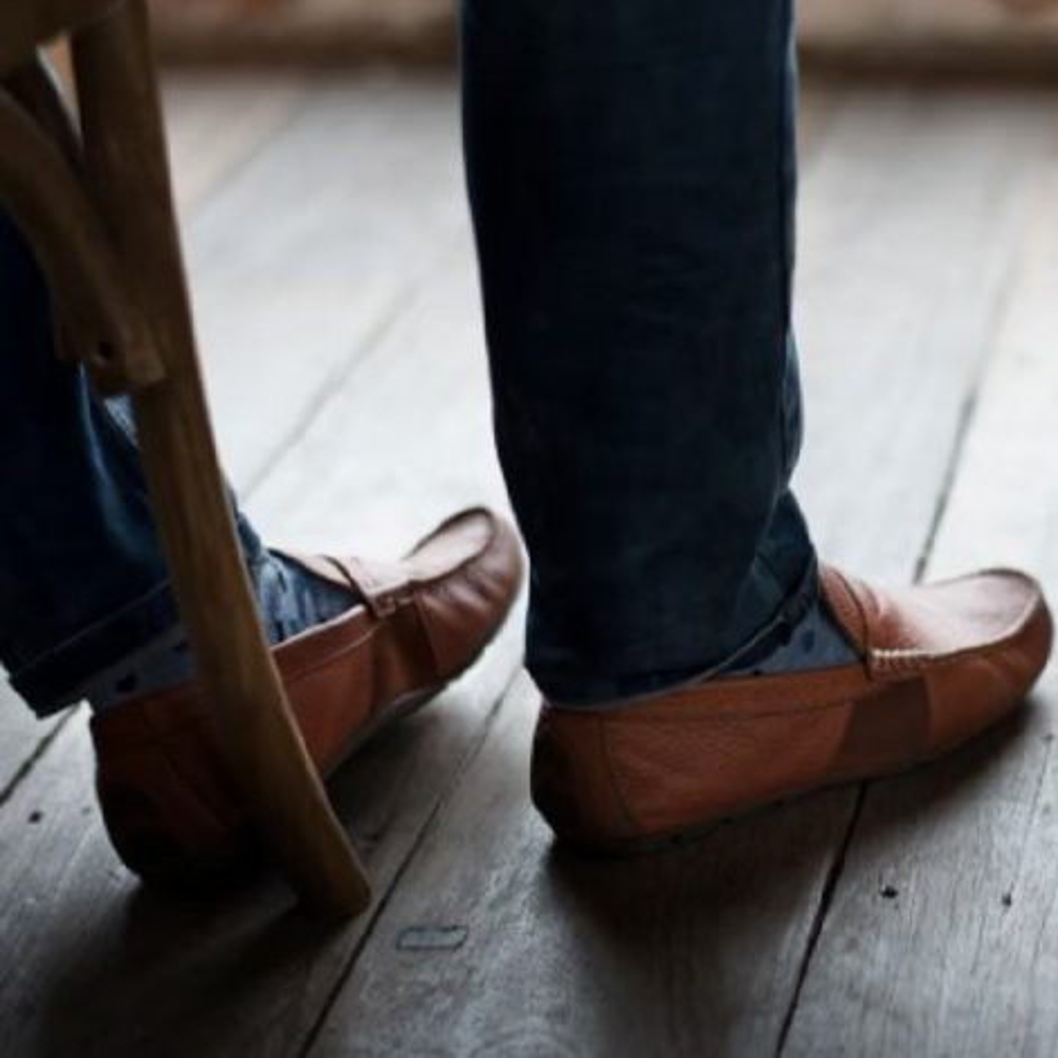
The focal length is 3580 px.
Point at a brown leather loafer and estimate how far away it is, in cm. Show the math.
Position in the image: (796, 717)
Opposite edges: (540, 807), (1052, 623)
Span in pixels = √((1052 - 540)² + (807 - 623)²) = 544 px
Real span ≈ 28.2 cm
Depth = focal length · real span / span in pixels = 3580 · 28.2 / 544 = 185.6 cm
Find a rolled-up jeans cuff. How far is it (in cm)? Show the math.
Position in the image: (695, 675)
Opposite edges: (555, 706), (816, 605)
Span in pixels = √((816 - 555)² + (706 - 605)²) = 280 px
Real span ≈ 14.2 cm
Depth = focal length · real span / span in pixels = 3580 · 14.2 / 280 = 181.6 cm
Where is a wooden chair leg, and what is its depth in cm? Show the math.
Position in the image: (196, 470)
Opposite edges: (95, 25), (304, 901)
Span in pixels = √((304 - 95)² + (901 - 25)²) = 901 px
Real span ≈ 41.2 cm
Depth = focal length · real span / span in pixels = 3580 · 41.2 / 901 = 163.7 cm
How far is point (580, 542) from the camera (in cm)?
171.3
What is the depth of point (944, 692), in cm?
189.9
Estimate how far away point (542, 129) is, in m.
1.603
